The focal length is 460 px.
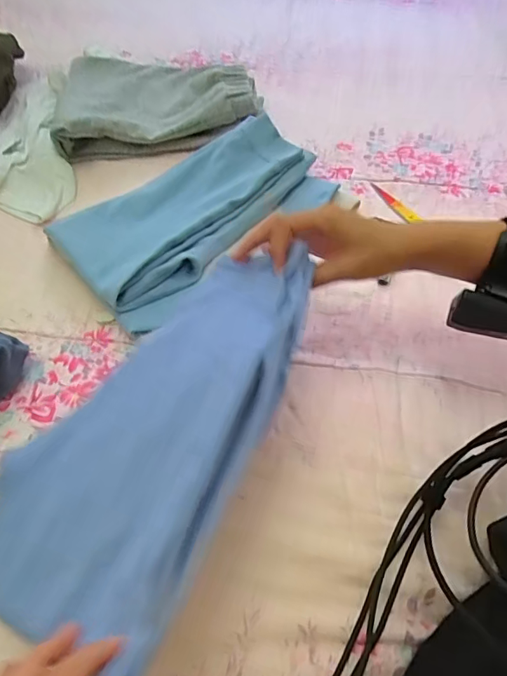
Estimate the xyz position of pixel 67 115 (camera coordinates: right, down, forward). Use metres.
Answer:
(-0.250, -0.299, 0.622)

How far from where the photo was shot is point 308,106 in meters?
0.782

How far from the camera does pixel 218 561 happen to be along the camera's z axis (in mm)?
375

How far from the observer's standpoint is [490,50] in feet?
3.348

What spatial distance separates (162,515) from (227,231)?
34.3cm

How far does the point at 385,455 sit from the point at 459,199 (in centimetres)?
37.1

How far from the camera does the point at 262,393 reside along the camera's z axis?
0.312m

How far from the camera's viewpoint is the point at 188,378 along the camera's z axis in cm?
32.4

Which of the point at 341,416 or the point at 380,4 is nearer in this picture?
the point at 341,416

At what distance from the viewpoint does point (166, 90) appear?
27.96 inches

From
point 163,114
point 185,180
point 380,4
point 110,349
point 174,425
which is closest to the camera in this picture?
point 174,425

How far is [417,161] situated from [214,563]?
1.890ft

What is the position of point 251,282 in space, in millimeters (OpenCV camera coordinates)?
(-1, -47, 389)

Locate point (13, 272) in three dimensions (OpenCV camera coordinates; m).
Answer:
(-0.275, -0.075, 0.530)

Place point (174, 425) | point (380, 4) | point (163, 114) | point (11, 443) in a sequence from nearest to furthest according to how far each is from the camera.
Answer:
point (174, 425), point (11, 443), point (163, 114), point (380, 4)

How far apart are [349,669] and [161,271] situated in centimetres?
39.3

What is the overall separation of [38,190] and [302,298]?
42.4 cm

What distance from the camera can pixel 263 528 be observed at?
0.388 m

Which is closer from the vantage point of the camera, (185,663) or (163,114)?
(185,663)

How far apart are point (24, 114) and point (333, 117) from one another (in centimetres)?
49.8

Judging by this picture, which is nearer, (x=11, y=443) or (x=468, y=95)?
(x=11, y=443)

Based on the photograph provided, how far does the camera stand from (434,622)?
0.387m

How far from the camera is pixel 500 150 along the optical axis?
66.1 centimetres
